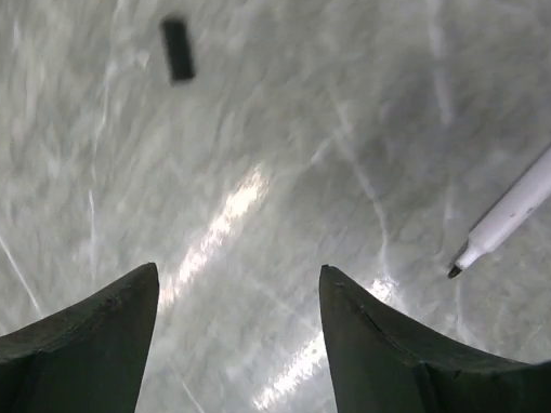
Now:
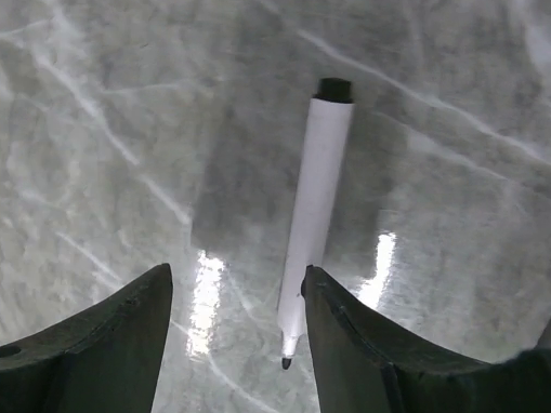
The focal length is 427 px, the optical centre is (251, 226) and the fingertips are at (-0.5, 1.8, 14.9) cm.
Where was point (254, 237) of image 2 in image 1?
[495, 160]
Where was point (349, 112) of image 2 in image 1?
out of view
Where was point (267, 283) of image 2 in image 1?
[477, 204]
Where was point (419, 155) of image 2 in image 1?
out of view
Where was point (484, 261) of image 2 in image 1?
out of view
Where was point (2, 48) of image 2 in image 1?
out of view
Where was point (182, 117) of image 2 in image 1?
[503, 38]
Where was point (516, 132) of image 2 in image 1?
out of view
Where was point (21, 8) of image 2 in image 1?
out of view
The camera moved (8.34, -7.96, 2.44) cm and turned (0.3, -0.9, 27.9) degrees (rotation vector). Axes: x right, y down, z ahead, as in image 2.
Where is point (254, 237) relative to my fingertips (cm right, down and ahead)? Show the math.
Same point in image 1: (495, 160)
Lens distortion: small
With the camera's turn undone = (495, 160) rotated by (-0.3, 0.9, -27.9) degrees = (444, 53)
Shift in x = 444 − 254 = 190 px
Pixels from centre = 444 − 251 = 193 px
Depth = (focal length × move right − pixels from centre × move ahead) ÷ shift = (427 × 8.34 − 193 × 2.44) ÷ 190 = (3561.18 − 470.92) ÷ 190 = 3090.26 ÷ 190 = 16.3 cm
Right of the camera = (x − centre x) × depth ÷ focal length = (254 − 251) × 16.3 ÷ 427 = 0.1 cm
Down from the camera = (y − centre y) × depth ÷ focal length = (237 − 226) × 16.3 ÷ 427 = 0.4 cm
Offset = (right, down, depth) − fingertips = (0.1, 0.4, 16.3) − (-0.5, 1.8, 14.9) = (0.6, -1.4, 1.4) cm
Between the fingers? no
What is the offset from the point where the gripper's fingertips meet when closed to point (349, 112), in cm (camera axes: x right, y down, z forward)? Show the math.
Same point in image 1: out of view, so can't triangulate
Depth by eye ≈ 13.5 cm
Right of the camera = (x − centre x) × depth ÷ focal length = (349 − 251) × 13.5 ÷ 427 = 3.1 cm
Down from the camera = (y − centre y) × depth ÷ focal length = (112 − 226) × 13.5 ÷ 427 = -3.6 cm
Offset = (right, down, depth) − fingertips = (3.1, -3.6, 13.5) − (-0.5, 1.8, 14.9) = (3.6, -5.4, -1.4) cm
Between the fingers? no
